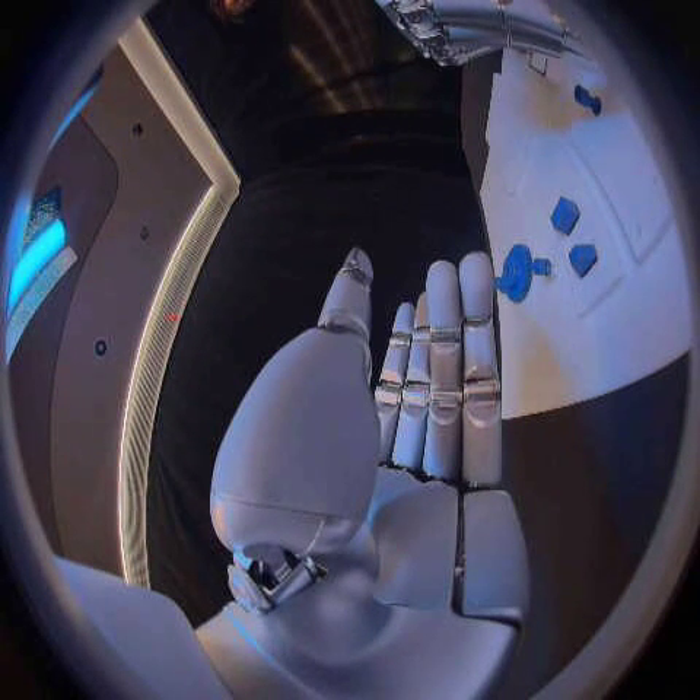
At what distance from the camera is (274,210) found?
1039 mm

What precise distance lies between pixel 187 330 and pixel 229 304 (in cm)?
48.5

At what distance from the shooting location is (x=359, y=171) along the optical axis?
879 millimetres

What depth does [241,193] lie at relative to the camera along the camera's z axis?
1315 millimetres

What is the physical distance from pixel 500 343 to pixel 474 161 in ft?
1.206

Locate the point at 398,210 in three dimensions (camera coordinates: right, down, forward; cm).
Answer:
(20.1, -47.0, 73.7)

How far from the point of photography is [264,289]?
0.886m

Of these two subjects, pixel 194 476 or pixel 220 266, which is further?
pixel 220 266

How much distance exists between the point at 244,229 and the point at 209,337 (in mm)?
616

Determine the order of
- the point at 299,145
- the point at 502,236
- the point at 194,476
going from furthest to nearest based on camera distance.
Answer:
the point at 299,145, the point at 194,476, the point at 502,236

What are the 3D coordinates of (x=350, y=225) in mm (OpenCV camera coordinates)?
(-2, -438, 800)

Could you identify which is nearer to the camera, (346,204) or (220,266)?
(346,204)

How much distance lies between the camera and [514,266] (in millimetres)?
189

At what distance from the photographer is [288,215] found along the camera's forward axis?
3.201 ft

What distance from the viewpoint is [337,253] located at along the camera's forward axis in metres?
0.786

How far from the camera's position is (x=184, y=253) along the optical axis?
1128 mm

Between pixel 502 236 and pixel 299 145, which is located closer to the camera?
pixel 502 236

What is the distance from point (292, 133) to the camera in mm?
946

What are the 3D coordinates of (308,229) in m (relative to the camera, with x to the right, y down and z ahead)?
(-0.209, -0.471, 0.884)

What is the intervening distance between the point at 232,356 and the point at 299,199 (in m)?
0.782

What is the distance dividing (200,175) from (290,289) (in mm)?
1327

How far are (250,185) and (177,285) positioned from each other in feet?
2.838

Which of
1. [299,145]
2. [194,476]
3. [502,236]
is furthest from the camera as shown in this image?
[299,145]
